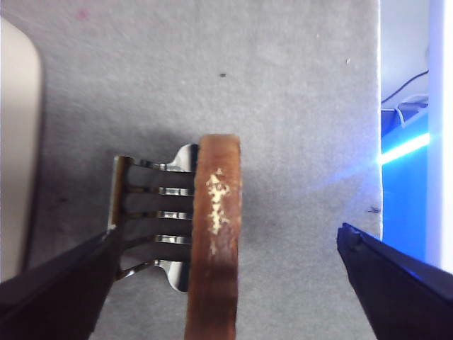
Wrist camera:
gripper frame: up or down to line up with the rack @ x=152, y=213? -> down
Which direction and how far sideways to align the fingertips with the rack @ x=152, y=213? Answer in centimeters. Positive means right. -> -6.4
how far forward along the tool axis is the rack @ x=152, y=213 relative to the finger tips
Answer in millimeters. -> 116
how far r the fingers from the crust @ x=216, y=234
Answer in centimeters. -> 1.8
